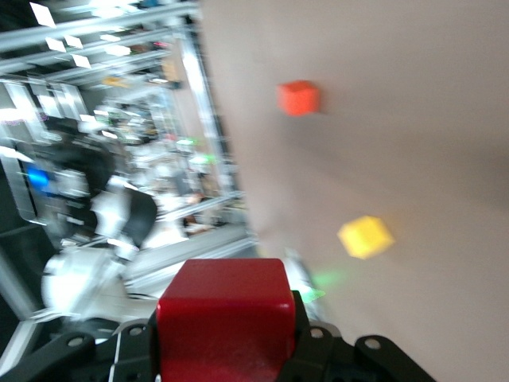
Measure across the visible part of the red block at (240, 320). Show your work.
Physical size: about 5.2 cm
Edges: (157, 320), (294, 320)
Apparent size = 294 - 157 = 137 px
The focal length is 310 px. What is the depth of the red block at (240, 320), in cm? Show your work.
Depth = focal length * physical size / apparent size = 310 * 5.2 / 137 = 11.8 cm
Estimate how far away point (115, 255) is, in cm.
41.6
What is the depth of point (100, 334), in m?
0.414
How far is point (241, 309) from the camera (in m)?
0.117
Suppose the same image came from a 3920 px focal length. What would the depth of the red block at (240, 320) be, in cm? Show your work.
Depth = focal length * physical size / apparent size = 3920 * 5.2 / 137 = 148.8 cm
